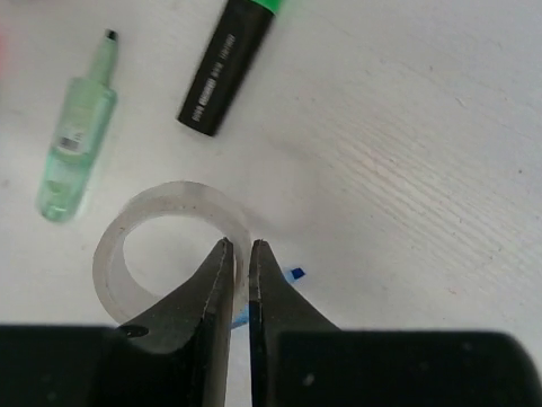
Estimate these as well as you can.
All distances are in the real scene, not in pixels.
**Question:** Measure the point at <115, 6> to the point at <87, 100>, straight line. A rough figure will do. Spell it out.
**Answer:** six centimetres

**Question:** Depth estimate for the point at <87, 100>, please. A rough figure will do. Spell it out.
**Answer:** twenty-five centimetres

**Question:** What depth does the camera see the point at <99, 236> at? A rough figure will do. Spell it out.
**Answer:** twenty-six centimetres

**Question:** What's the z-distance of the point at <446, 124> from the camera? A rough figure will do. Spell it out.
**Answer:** twenty-two centimetres

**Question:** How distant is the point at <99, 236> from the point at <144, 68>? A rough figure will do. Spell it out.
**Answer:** ten centimetres

